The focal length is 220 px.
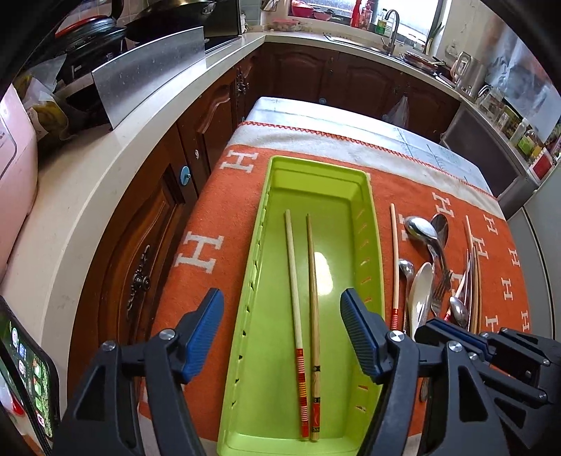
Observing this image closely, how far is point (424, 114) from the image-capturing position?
852 mm

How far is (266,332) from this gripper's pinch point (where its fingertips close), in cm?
7.3

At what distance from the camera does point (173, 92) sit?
0.235m

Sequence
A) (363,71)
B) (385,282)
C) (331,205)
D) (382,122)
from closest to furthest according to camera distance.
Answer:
(385,282) → (331,205) → (382,122) → (363,71)

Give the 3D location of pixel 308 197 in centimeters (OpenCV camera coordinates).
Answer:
(3.7, -5.1, 26.7)

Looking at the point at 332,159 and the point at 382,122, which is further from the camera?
the point at 382,122

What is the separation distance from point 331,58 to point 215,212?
3.248ft

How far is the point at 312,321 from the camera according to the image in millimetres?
190

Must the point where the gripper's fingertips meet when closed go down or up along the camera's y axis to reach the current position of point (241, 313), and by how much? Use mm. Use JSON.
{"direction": "down", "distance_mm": 20}

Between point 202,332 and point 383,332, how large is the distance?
3.06 inches

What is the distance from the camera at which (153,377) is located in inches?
1.99

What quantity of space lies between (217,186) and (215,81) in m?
0.311

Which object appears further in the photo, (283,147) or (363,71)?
(363,71)

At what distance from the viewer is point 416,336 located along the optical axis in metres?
0.116

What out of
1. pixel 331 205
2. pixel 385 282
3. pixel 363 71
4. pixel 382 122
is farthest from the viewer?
pixel 363 71

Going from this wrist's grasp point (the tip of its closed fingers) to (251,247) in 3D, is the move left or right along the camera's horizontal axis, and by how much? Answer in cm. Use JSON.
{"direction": "left", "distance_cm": 2.2}

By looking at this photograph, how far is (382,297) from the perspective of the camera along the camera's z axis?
160mm

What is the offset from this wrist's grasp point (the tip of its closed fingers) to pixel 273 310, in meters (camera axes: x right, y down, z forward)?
(-0.005, 0.033, 0.063)

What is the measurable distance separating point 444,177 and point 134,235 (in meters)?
0.565

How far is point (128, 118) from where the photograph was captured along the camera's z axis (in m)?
0.198

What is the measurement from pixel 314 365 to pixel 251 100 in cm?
92.0

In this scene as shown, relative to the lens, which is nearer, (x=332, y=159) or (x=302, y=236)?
(x=302, y=236)

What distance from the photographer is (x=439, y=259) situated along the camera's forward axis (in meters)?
0.223

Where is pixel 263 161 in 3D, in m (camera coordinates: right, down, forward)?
(-0.023, -0.110, 0.297)

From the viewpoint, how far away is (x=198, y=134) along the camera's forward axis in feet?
1.303

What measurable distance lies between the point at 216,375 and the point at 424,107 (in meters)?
1.362

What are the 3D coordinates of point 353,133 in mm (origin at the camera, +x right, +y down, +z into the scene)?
(145, -204, 370)
